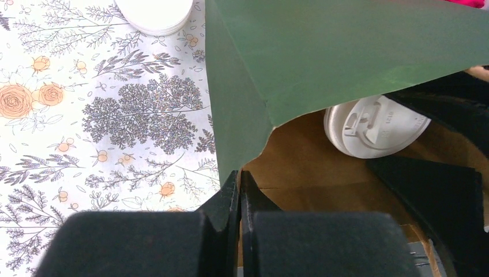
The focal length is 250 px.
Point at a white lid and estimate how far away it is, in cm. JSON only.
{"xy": [158, 17], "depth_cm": 30.8}
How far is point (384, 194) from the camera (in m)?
0.20
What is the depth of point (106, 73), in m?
0.32
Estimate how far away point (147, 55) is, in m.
0.33
